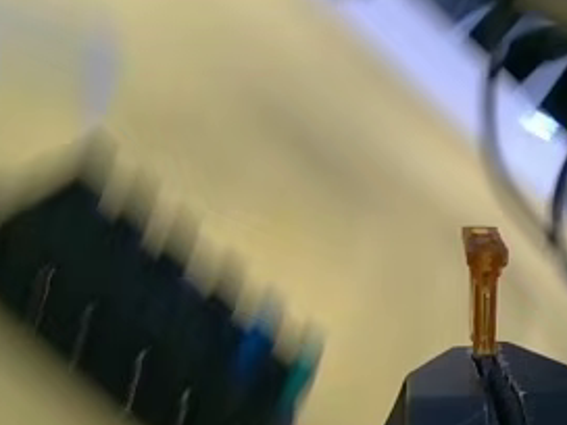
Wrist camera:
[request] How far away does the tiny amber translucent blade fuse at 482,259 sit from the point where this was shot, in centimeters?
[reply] Approx. 10.9 cm
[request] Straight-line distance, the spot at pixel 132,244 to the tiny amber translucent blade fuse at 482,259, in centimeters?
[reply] Approx. 15.9 cm
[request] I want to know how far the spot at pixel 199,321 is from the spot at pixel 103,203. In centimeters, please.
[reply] Approx. 4.8 cm
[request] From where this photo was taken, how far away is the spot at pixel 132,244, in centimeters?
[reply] Approx. 25.1 cm
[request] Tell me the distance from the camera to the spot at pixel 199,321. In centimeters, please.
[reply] Approx. 24.0 cm
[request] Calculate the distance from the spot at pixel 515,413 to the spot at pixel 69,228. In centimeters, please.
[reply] Approx. 19.1 cm
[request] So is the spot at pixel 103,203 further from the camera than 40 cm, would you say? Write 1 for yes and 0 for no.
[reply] 0
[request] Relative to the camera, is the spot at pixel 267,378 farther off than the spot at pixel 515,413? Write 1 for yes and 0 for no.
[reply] 1
